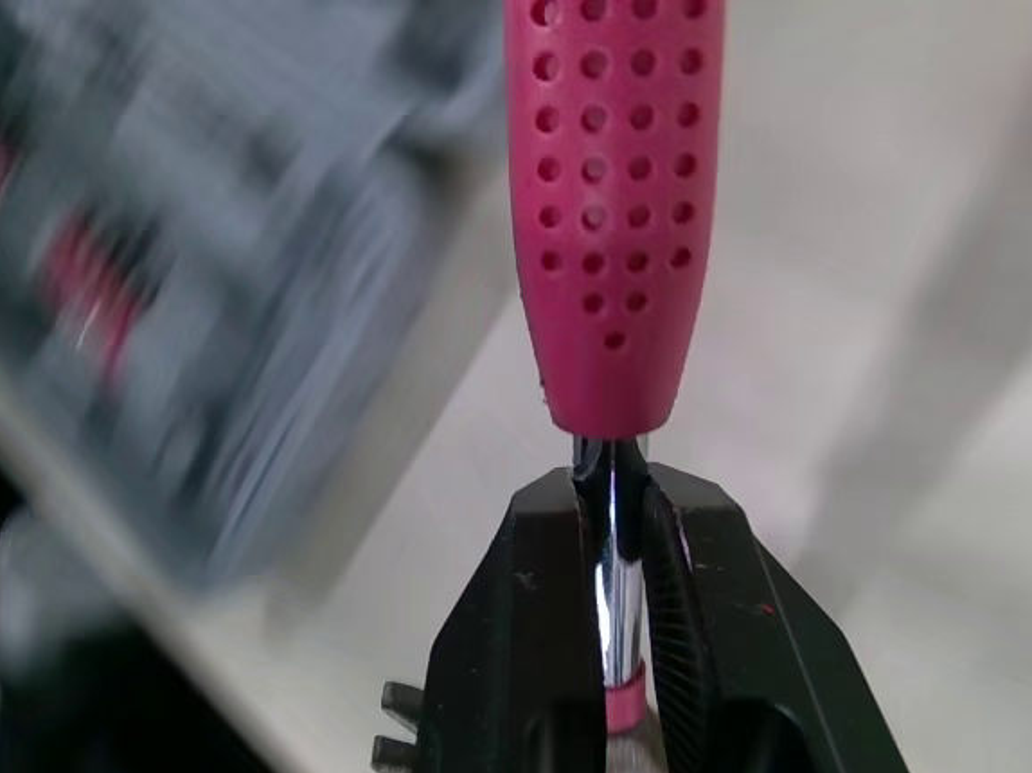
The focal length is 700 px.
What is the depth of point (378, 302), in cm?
14.6
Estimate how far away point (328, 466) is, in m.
0.164
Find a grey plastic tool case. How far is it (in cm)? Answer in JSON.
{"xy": [275, 135], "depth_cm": 16.3}
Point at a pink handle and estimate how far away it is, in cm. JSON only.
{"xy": [613, 79], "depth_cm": 6.7}
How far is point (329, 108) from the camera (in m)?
0.153
